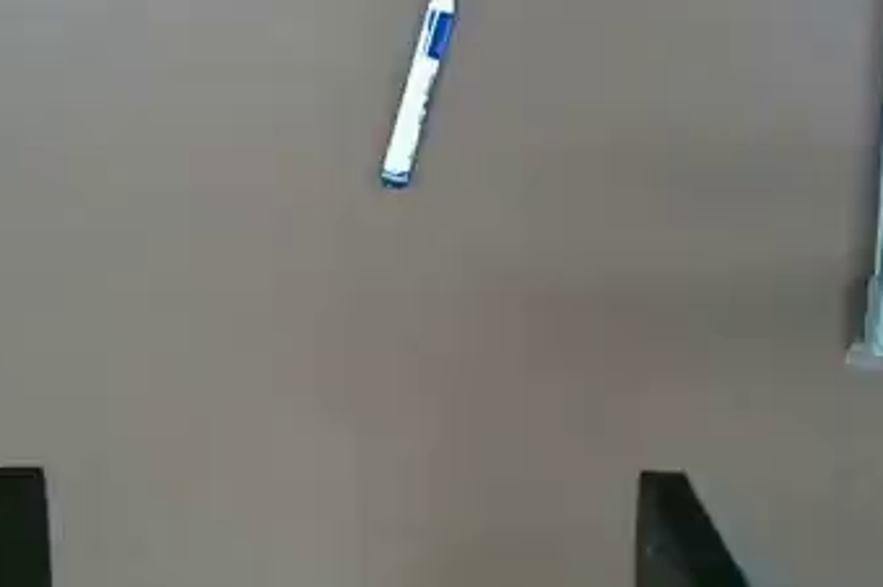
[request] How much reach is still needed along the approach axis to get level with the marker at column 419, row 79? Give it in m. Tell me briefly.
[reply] About 0.45 metres, forward only.
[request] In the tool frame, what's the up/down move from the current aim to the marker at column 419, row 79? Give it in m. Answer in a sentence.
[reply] Jog 0.04 metres up.
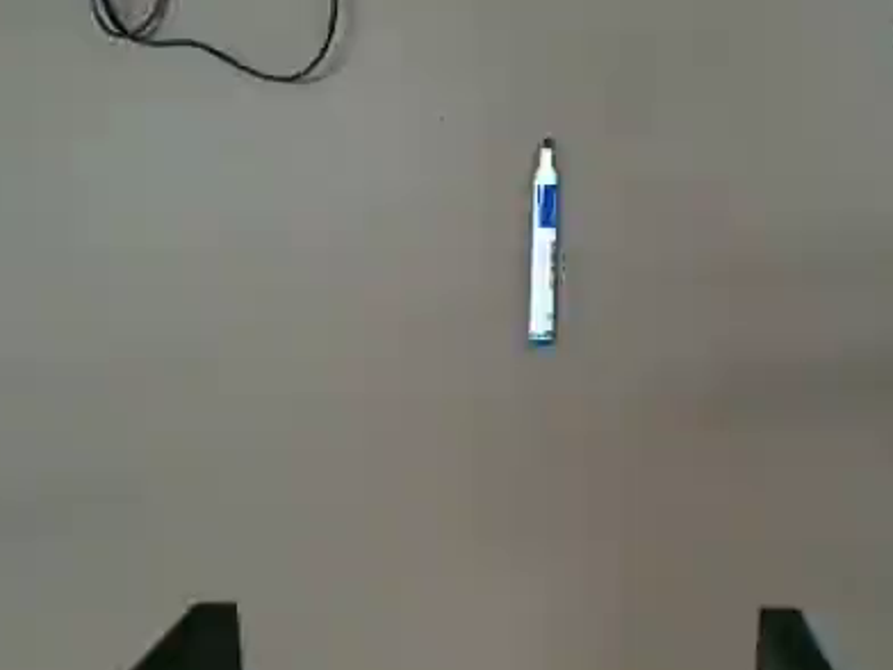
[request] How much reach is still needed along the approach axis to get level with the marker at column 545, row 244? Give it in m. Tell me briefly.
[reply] About 0.44 metres, forward only.
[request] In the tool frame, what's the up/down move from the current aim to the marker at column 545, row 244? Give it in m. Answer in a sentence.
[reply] Jog 0.05 metres up.
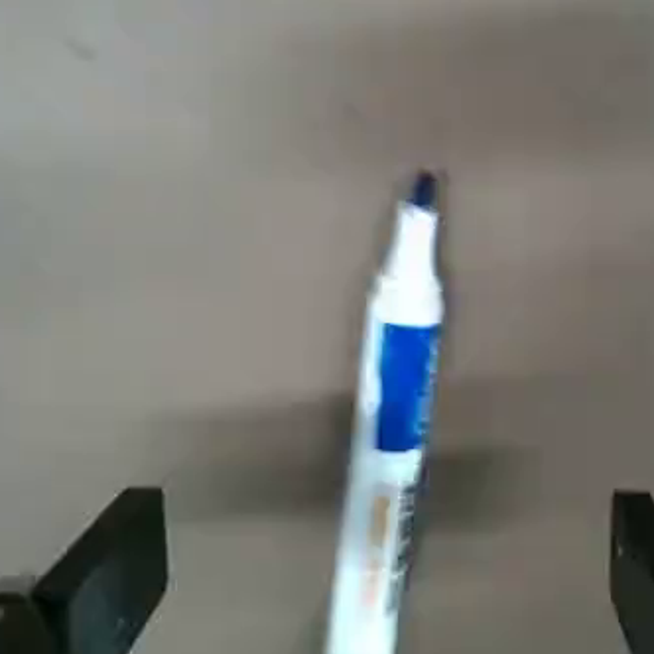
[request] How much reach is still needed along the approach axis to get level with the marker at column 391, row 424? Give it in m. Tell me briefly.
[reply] About 0.01 metres, forward only.
